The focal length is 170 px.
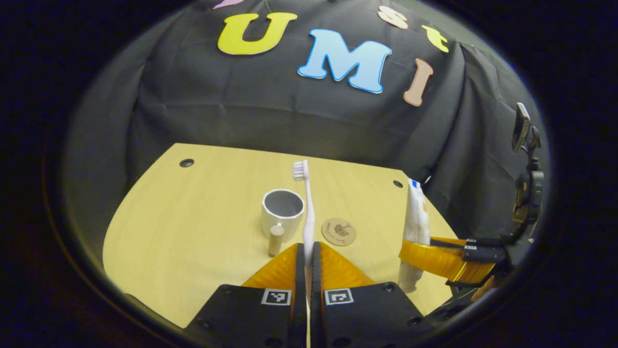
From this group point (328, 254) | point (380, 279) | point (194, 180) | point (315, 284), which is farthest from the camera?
point (194, 180)

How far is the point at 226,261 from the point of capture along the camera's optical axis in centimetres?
25.1

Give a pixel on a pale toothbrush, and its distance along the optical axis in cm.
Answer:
(309,229), 14.5 cm

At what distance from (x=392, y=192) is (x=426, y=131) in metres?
0.426

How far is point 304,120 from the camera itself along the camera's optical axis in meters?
0.709

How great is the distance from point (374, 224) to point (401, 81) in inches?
28.48

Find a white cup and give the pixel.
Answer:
[282, 210]

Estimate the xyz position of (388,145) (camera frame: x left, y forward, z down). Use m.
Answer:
(-0.426, 0.786, -0.172)

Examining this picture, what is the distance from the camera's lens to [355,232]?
0.405 meters

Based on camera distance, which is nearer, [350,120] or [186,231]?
[186,231]

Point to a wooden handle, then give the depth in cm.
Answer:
(276, 239), 24.9 cm

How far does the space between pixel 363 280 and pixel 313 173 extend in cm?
56.1

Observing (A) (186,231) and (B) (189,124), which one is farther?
(B) (189,124)

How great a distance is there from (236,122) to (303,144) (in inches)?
13.61

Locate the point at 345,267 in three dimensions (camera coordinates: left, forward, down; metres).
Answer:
(-0.026, 0.095, 0.073)

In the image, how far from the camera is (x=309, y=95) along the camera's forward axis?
2.105 feet

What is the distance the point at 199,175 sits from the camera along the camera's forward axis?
457 mm

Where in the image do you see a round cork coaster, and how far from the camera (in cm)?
(338, 232), 39.5 cm

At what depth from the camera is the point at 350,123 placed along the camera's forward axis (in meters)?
0.740

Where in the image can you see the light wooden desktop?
(190, 226)

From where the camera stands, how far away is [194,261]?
221mm

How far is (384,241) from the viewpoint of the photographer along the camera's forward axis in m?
0.390

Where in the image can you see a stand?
(524, 176)
